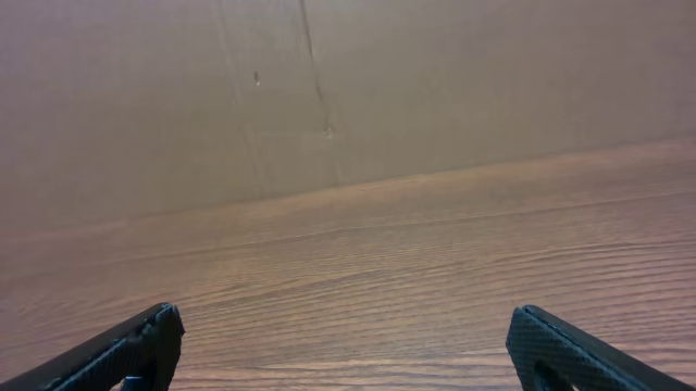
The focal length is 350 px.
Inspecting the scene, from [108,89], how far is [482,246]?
0.651 m

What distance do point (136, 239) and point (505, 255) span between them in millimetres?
590

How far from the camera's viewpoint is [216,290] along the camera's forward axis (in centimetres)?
43.5

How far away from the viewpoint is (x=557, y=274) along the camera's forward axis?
1.129 feet

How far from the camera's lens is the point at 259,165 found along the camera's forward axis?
647 millimetres

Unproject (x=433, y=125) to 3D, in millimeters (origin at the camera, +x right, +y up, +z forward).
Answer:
(148, 115, 592)

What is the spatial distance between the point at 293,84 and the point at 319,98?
0.048 m

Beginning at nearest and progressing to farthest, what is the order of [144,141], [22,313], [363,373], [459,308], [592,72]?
1. [363,373]
2. [459,308]
3. [22,313]
4. [592,72]
5. [144,141]

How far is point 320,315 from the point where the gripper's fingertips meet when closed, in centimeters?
28.1

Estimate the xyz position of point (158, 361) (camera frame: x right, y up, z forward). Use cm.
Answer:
(-4.5, -4.0, 8.4)

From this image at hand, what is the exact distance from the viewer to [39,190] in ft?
2.302

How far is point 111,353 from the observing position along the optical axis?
0.222ft

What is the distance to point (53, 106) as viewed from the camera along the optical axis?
62.7 centimetres

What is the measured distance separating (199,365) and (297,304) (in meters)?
0.109

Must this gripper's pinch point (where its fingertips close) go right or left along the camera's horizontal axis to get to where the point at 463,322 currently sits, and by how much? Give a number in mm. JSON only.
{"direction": "right", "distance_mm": 107}

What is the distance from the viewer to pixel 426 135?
0.600 metres

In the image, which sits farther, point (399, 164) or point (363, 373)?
point (399, 164)

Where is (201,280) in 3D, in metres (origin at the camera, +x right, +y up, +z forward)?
(-0.188, -0.114, 0.462)

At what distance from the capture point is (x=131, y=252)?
577 millimetres

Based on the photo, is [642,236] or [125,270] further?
[125,270]

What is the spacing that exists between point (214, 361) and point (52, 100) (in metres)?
0.588

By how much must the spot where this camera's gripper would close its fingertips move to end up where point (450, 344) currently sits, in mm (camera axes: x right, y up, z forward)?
(90, -93, 203)

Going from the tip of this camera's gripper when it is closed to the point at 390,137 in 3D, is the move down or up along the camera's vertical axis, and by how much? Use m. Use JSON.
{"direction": "up", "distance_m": 0.132}

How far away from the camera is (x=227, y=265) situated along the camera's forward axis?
48.2cm

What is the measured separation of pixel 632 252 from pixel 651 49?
360 millimetres

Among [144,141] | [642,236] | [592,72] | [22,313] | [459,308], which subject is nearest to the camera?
[459,308]

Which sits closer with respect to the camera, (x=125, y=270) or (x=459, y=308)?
(x=459, y=308)
